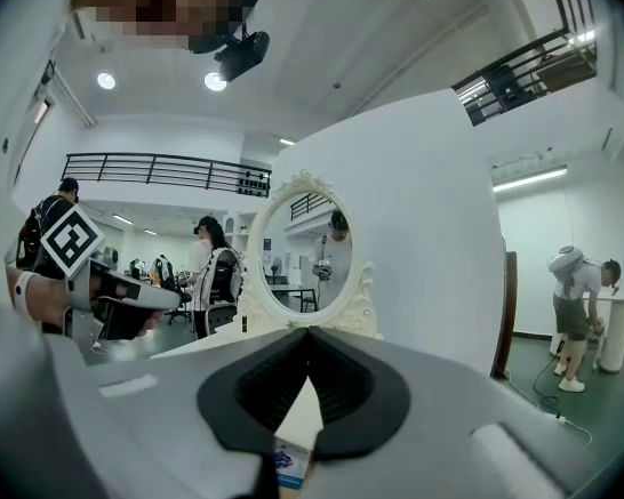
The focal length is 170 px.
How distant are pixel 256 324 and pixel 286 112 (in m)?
5.393

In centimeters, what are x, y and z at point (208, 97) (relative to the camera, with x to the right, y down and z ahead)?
(-256.8, -377.4, 300.6)

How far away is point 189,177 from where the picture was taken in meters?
3.465

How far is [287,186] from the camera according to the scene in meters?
0.781

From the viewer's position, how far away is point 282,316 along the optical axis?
0.740 metres

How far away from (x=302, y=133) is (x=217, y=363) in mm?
5593

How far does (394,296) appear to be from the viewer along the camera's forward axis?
2.563ft

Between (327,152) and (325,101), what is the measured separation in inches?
163.04

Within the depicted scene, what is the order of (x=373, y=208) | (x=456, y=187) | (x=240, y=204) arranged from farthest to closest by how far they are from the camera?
1. (x=240, y=204)
2. (x=373, y=208)
3. (x=456, y=187)

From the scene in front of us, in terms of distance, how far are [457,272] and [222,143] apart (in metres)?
5.220

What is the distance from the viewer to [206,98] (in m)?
3.003

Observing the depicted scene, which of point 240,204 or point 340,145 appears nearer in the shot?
point 340,145

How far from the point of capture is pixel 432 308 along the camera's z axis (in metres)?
0.644

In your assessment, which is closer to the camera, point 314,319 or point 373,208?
point 314,319

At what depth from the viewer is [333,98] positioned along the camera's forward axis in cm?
382.4

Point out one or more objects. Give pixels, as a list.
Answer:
- packet [288,467]

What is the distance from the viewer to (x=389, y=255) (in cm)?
83.8

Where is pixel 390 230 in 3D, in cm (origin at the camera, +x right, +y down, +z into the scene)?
(40.5, -9.8, 84.8)
